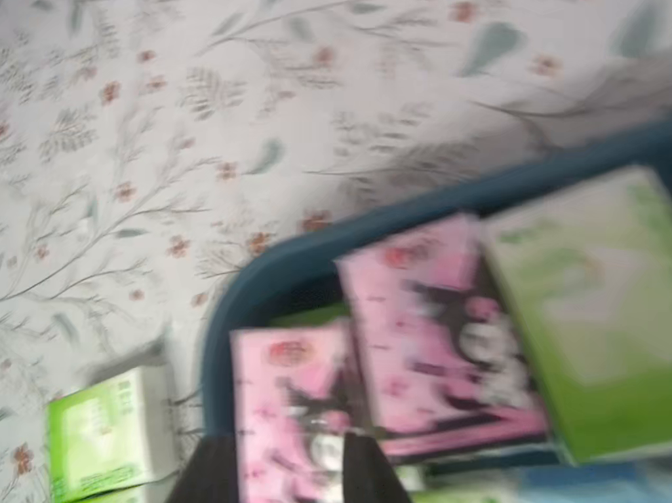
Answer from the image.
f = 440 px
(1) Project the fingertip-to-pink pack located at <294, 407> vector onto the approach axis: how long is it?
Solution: 55 mm
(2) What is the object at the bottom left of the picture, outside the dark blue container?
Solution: A small green and white box
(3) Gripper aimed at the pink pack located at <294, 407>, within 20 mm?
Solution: no
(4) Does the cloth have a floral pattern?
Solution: Yes, it does
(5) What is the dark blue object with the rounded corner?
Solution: It is a container holding several small packs.
